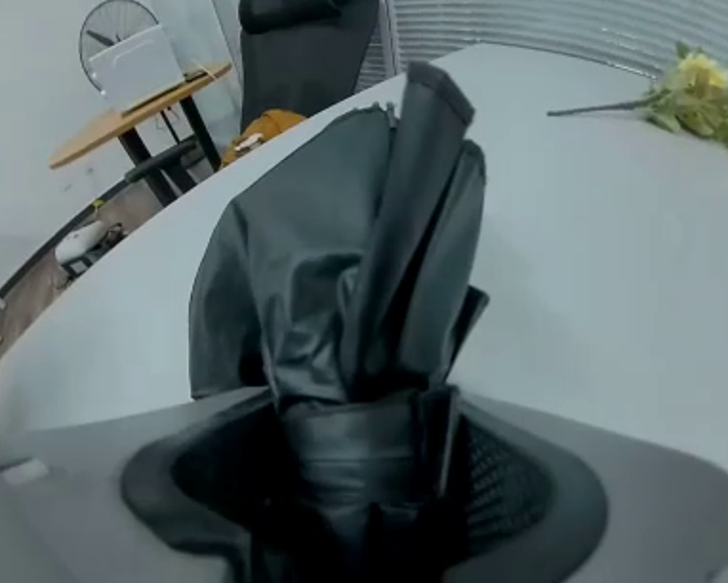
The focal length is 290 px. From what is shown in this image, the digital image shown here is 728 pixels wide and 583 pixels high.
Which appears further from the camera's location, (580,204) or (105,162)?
(105,162)

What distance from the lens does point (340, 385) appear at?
90 mm

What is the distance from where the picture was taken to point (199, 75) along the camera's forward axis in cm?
88.4

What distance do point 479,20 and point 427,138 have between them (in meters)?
0.765

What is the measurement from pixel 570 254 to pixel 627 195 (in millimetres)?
99

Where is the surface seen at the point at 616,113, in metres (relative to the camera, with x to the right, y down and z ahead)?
(0.323, -0.212, 0.249)

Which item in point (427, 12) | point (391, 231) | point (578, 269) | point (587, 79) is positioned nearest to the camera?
point (391, 231)

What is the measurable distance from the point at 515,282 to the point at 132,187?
3.045 metres

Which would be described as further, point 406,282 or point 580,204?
point 580,204

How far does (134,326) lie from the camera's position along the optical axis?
0.183 m

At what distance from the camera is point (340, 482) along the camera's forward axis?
0.090 meters

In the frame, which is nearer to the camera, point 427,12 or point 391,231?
point 391,231

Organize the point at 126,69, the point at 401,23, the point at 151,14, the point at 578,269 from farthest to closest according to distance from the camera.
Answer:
the point at 151,14, the point at 126,69, the point at 401,23, the point at 578,269

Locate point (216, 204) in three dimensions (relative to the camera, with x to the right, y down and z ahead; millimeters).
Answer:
(-145, -81, 252)

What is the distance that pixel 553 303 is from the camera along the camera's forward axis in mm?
146

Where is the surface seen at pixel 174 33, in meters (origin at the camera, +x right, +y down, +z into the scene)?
(-1.359, -1.766, 1.304)

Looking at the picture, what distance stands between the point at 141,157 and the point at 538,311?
1.486 meters

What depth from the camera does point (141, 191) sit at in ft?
6.481

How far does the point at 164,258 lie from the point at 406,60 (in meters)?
0.863

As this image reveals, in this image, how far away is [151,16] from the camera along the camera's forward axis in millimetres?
1142

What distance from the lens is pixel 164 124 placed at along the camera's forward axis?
6.616 ft

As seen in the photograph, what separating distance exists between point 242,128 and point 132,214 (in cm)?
162.1

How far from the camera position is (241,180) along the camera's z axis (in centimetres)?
27.1
